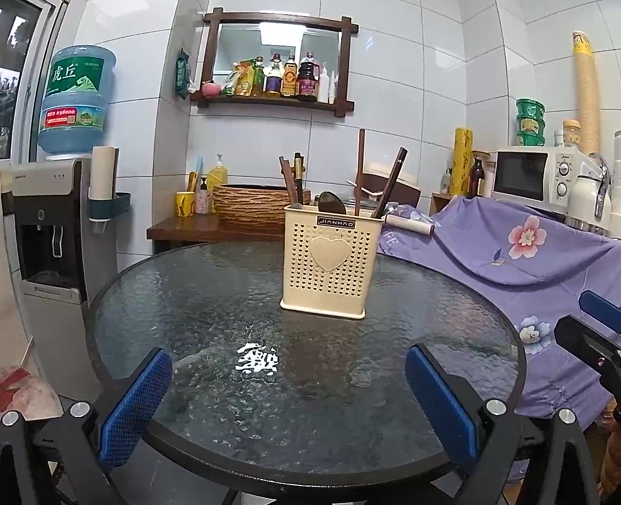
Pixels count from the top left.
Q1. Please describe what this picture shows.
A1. A cream utensil holder stands on a round glass table in a white-tiled room with a water dispenser, a mirrored shelf of bottles and a microwave, while blue-padded grippers are visible at the edges.

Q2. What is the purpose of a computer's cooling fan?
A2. It moves air through the computer to carry heat away from its components.

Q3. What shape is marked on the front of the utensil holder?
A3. A heart

Q4. Camera-to-spot at pixel (321, 260) range? Use a full sentence.
A4. From the look of it, the spot at pixel (321, 260) is 41.9 cm from the camera.

